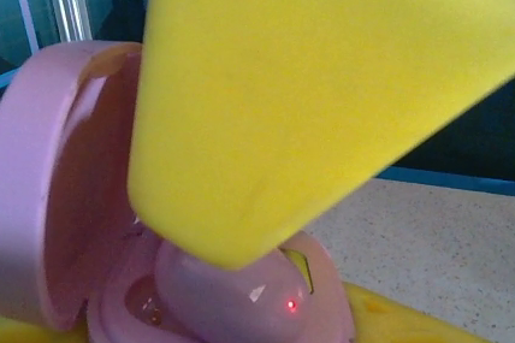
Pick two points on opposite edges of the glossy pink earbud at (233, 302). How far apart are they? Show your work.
True size: about 1.8 cm
Edges: (160, 297), (308, 309)
Size in the image = sqrt((308 - 160)^2 + (309 - 297)^2) = 148 px
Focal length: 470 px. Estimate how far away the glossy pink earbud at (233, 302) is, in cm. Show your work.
Distance from the camera = focal length * true size / size in the image = 470 * 1.8 / 148 = 5.7 cm
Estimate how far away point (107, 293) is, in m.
0.06
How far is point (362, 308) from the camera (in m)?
0.07
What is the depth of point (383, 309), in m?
0.07
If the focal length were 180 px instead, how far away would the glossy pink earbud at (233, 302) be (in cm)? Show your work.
Distance from the camera = focal length * true size / size in the image = 180 * 1.8 / 148 = 2.2 cm
